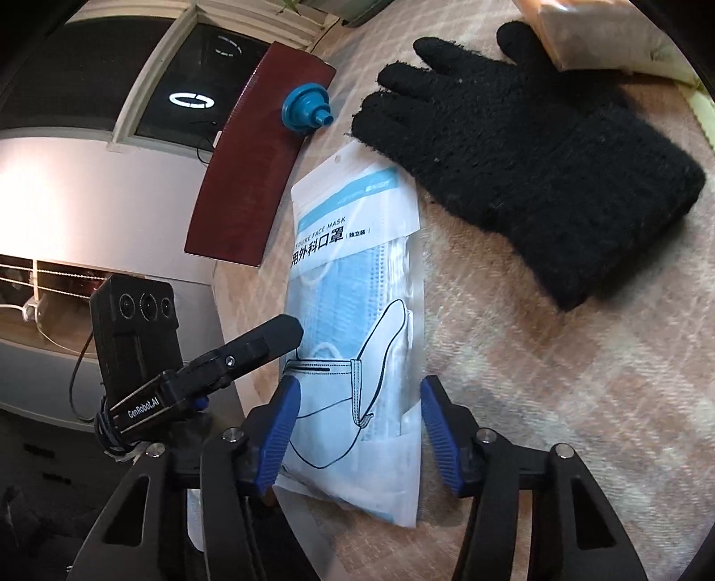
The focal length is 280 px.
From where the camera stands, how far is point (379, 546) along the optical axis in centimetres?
12.8

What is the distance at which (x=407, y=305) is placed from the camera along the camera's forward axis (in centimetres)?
12.8

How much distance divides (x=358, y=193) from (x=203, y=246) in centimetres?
22.1

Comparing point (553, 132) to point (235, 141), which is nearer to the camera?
point (553, 132)

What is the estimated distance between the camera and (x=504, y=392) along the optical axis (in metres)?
0.097

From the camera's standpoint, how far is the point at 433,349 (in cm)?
12.8

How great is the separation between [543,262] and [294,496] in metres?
0.270

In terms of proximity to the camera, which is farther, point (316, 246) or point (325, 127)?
point (325, 127)

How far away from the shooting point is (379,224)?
147 millimetres

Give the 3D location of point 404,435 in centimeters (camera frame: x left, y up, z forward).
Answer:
(-2.0, -5.5, 11.3)

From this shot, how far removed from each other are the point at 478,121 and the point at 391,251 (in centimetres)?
8.1

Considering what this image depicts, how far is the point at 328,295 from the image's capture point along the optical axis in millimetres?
148

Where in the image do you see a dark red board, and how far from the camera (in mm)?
(259, 157), 283 mm

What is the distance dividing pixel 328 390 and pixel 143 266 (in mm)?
666

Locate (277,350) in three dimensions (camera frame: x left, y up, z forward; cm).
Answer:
(4.1, -2.1, 13.5)

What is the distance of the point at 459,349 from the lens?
0.384 feet

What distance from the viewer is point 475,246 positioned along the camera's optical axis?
116mm

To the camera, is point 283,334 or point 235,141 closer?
point 283,334
